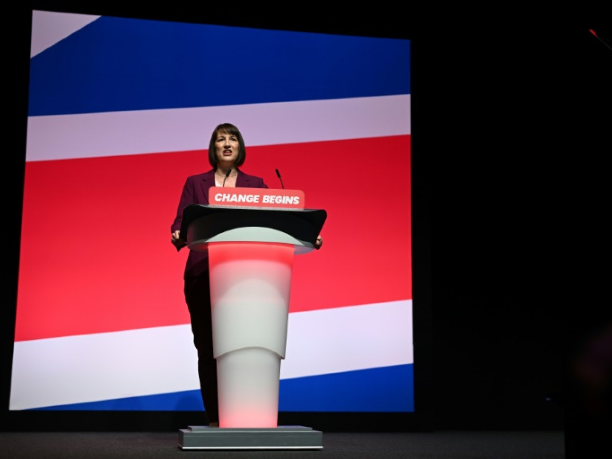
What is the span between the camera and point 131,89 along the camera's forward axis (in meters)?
4.01

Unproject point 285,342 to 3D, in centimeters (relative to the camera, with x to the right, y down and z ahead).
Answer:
(-7, 38, 266)

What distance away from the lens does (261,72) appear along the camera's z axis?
4.12 metres

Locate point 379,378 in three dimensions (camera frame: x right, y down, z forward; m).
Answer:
(0.37, 0.75, 3.93)

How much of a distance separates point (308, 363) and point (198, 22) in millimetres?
1855

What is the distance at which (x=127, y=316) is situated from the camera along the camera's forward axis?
3.81 meters

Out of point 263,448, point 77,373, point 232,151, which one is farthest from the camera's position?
point 77,373

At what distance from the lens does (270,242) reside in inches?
101

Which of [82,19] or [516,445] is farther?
[82,19]

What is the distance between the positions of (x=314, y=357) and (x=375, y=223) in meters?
0.76

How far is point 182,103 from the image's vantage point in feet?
13.2

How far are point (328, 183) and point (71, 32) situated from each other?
1.51m

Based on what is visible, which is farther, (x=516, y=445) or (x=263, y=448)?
(x=516, y=445)

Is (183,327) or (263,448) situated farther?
(183,327)

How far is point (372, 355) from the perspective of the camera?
3.95 metres

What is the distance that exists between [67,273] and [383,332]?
1.58 meters

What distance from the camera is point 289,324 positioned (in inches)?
154

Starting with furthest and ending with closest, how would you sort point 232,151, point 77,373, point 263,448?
point 77,373
point 232,151
point 263,448

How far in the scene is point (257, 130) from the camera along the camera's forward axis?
4.06m

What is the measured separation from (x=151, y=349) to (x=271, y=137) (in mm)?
1225

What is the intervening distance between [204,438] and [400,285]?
1742mm

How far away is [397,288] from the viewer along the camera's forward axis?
158 inches

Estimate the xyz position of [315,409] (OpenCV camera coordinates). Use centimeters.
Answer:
(5, 89, 387)
